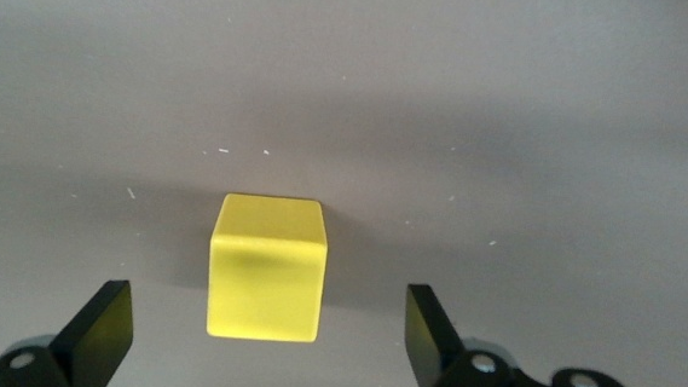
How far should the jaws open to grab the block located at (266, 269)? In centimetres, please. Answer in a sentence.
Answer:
A gripper closing on the block located at (266, 269) needs an opening of about 5.0 centimetres.
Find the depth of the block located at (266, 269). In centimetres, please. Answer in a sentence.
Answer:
The camera is separated from the block located at (266, 269) by 20.1 centimetres.
